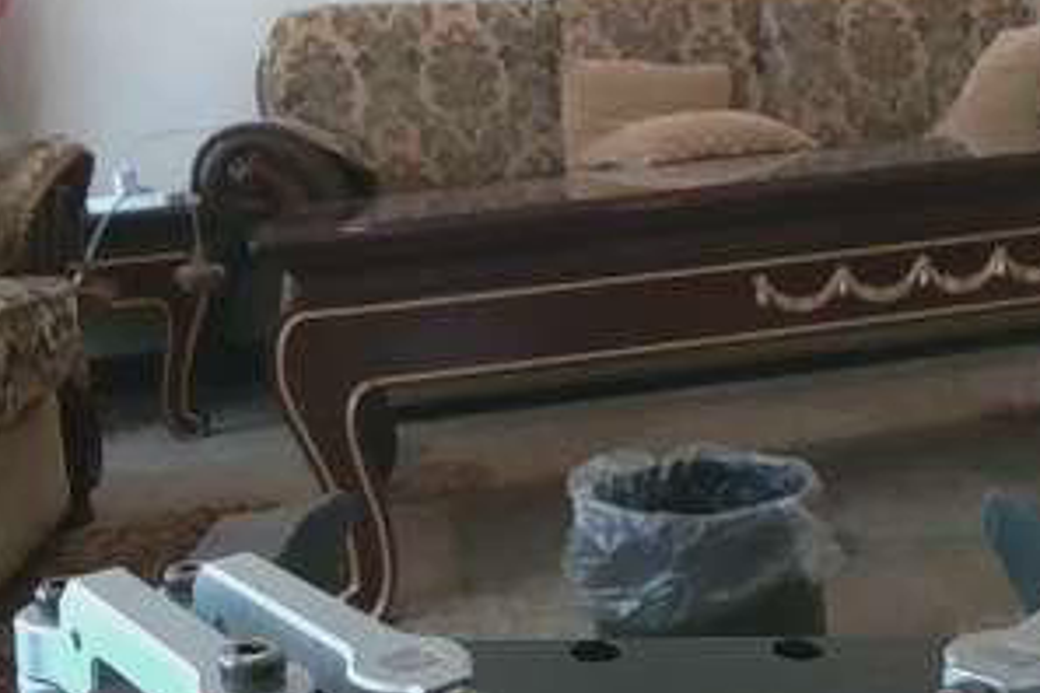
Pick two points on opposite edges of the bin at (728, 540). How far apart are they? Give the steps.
Real size ≈ 23.4 cm
Endpoints: (569, 540), (835, 540)
Size in pixels = 835 - 569 = 266 px
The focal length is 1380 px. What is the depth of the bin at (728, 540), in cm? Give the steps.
Depth = focal length · real size / size in pixels = 1380 · 23.4 / 266 = 121.4 cm
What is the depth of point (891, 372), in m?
2.978
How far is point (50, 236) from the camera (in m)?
2.292
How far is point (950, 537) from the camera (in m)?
1.863
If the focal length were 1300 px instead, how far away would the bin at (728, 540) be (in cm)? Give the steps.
Depth = focal length · real size / size in pixels = 1300 · 23.4 / 266 = 114.4 cm
